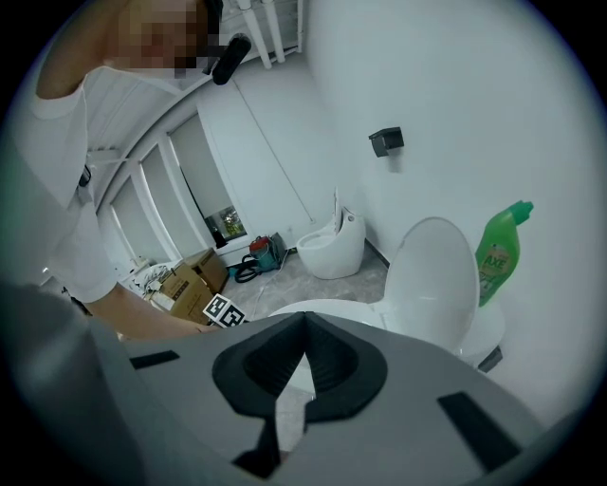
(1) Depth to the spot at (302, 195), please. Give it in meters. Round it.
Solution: 1.8
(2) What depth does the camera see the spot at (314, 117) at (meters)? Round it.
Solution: 1.4
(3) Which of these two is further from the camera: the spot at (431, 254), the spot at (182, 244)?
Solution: spot at (182, 244)
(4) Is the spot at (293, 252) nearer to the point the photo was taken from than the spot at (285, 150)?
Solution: No.
